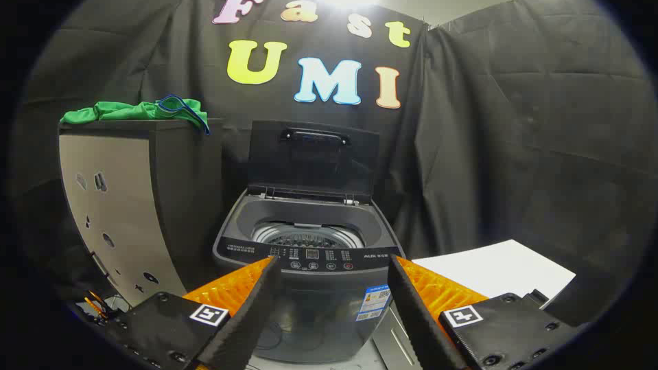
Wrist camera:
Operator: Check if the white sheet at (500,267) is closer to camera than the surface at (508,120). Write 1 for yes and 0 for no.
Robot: 1
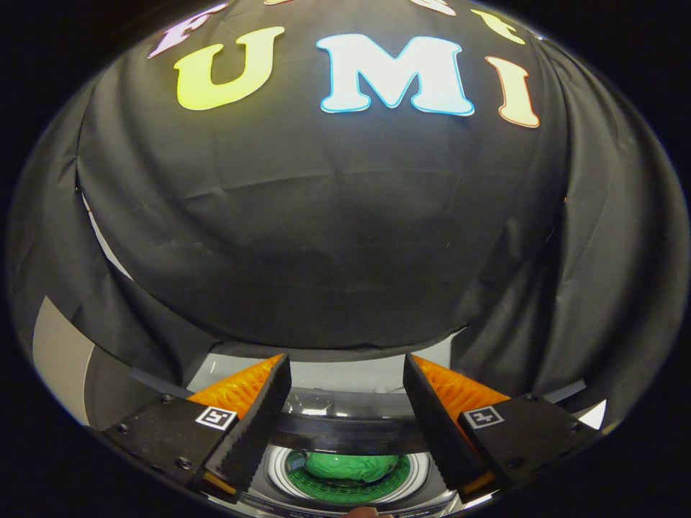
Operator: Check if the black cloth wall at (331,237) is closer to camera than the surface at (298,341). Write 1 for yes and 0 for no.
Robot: 1
